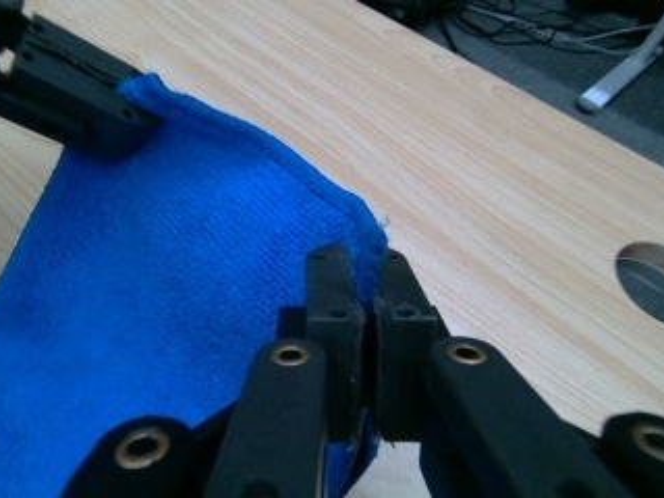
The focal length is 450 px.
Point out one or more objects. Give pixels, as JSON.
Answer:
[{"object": "towel", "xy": [133, 312]}]

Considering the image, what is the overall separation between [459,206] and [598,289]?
7.7cm

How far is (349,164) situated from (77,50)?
0.148 metres

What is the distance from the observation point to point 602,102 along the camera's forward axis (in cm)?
141.4

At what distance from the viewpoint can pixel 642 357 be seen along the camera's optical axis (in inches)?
7.98

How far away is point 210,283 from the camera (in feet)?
0.379

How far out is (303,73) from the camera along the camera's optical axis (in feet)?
0.959

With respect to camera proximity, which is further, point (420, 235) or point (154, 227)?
point (420, 235)

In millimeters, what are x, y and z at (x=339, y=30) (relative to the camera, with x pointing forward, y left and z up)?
(325, -5, 158)

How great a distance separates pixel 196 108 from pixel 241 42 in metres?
0.208

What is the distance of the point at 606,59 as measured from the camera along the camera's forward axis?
1.618 m

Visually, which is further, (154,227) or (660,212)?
(660,212)

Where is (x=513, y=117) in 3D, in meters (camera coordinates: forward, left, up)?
(0.290, -0.115, 0.084)

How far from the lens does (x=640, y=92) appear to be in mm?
1520

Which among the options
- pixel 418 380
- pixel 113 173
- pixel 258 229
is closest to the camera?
pixel 418 380

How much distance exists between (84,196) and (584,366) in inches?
8.14

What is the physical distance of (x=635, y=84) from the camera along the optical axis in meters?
1.549

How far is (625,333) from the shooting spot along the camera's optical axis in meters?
0.209
